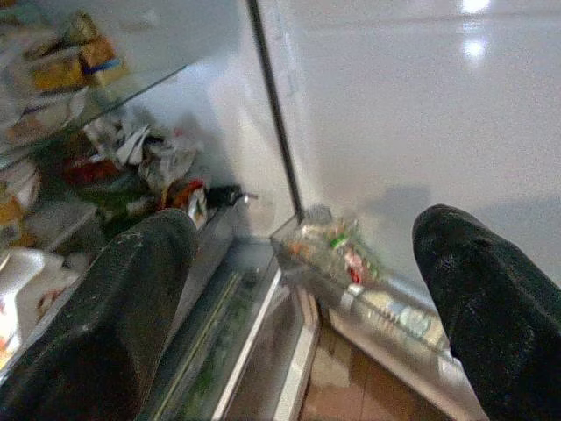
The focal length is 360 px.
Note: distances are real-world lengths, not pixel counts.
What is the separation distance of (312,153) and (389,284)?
24.9 cm

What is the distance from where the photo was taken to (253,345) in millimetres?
599

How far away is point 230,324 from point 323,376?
0.371m

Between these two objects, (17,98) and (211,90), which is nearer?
(17,98)

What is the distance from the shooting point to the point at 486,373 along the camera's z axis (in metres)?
0.069

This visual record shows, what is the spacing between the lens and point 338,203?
0.641 metres

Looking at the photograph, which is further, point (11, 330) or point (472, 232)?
point (11, 330)

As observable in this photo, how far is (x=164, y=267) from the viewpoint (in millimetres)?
77

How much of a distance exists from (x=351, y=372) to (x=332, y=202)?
1.656 ft

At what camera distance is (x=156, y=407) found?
52.5 cm

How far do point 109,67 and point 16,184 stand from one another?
24.1cm

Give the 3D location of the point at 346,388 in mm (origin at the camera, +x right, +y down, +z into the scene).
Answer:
(158, 447, 873)

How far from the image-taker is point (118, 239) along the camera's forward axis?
2.97 inches

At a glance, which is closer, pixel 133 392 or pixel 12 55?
pixel 133 392

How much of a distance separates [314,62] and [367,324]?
38.4cm

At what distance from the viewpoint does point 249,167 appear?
26.87 inches

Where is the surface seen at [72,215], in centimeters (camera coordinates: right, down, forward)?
(-30.7, 0.9, 51.2)

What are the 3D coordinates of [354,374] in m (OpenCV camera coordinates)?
(0.182, 0.420, 0.896)

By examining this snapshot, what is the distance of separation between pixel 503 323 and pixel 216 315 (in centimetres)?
63.9

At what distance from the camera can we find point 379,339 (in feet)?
1.638

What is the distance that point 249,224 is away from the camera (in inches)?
30.52

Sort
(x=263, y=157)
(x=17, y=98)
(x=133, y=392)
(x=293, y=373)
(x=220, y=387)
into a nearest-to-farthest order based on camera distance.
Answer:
1. (x=133, y=392)
2. (x=17, y=98)
3. (x=220, y=387)
4. (x=263, y=157)
5. (x=293, y=373)

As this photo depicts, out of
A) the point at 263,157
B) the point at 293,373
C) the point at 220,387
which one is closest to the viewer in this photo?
the point at 220,387
